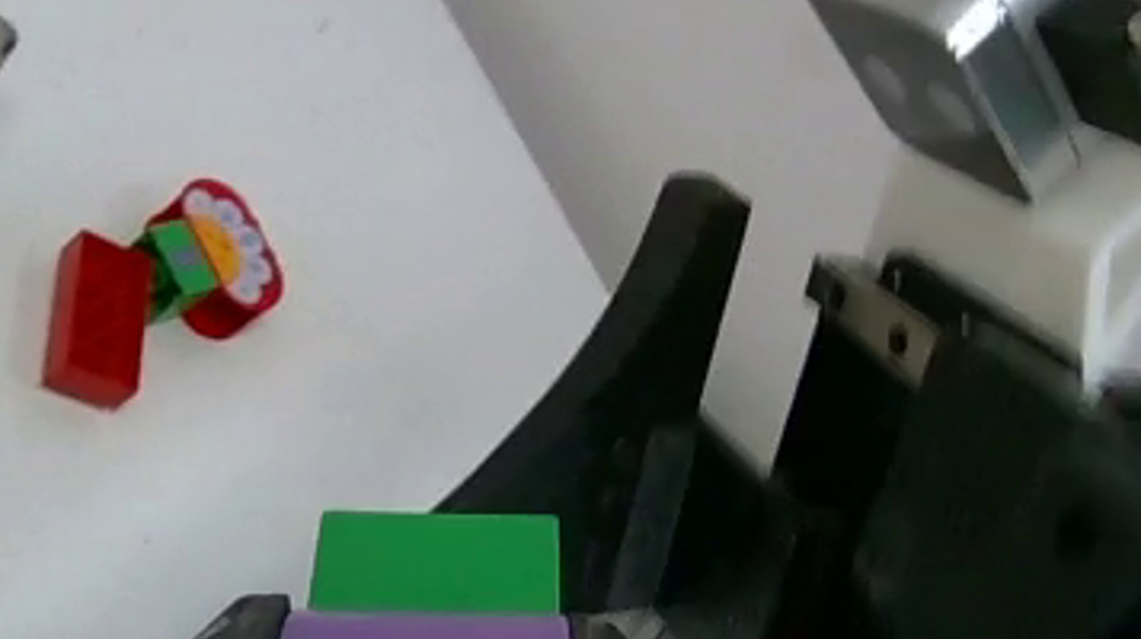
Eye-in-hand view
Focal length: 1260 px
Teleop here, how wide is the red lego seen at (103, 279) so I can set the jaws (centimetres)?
3.5 centimetres
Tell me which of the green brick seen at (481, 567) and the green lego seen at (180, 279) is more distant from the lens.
the green lego
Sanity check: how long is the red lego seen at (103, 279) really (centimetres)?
6.7 centimetres
